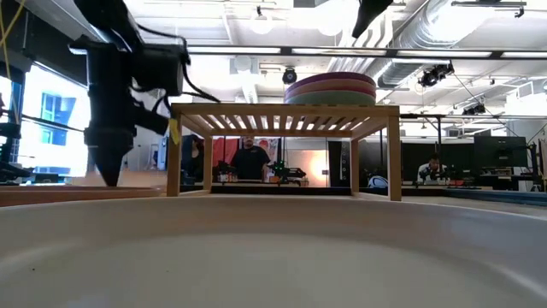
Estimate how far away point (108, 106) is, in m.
0.40
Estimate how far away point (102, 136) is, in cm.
34.6
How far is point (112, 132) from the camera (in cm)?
35.0
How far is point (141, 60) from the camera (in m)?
0.40
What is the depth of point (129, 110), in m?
0.41
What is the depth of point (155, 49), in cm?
41.9
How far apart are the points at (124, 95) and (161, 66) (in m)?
0.07
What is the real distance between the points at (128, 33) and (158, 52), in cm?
4.3
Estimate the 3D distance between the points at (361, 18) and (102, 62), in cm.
41.1
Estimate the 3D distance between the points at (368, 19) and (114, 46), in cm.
40.8
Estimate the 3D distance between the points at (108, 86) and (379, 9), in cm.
43.7
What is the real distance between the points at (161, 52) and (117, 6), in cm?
8.0
